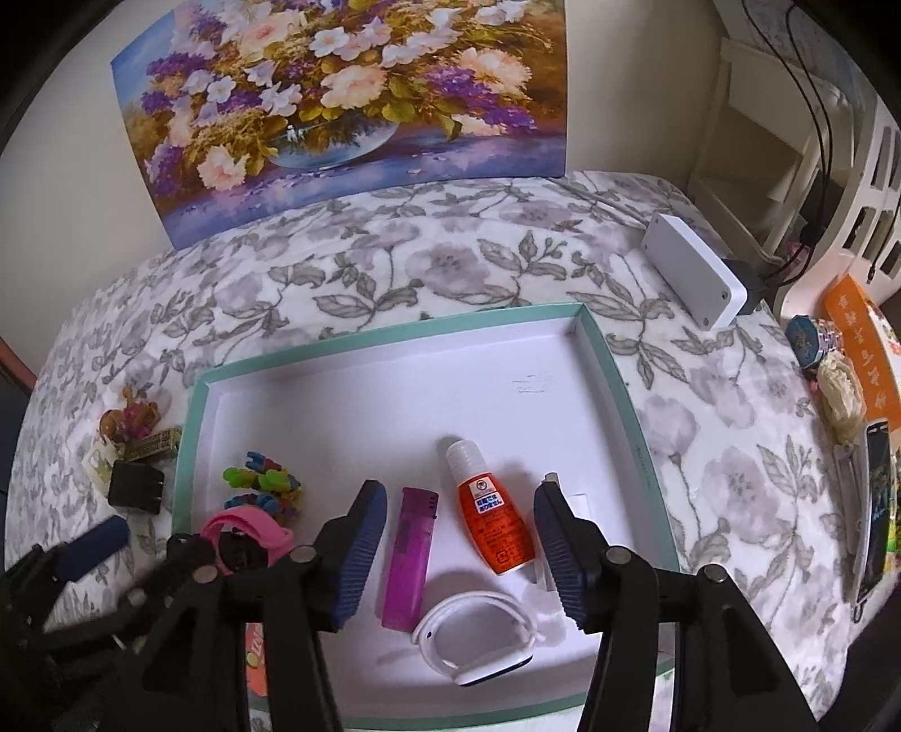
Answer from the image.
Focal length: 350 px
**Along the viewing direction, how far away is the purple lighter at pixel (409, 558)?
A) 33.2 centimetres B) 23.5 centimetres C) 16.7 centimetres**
C)

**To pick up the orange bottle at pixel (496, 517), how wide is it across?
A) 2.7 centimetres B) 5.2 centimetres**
A)

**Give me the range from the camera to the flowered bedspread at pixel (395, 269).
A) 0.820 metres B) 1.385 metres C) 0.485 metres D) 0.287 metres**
D)

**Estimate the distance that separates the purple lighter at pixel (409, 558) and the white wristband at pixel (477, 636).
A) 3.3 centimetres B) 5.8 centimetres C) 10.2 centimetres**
B)

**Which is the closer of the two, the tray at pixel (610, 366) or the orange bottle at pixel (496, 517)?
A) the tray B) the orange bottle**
B)

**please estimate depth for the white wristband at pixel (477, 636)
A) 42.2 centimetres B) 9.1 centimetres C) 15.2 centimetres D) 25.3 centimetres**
C)

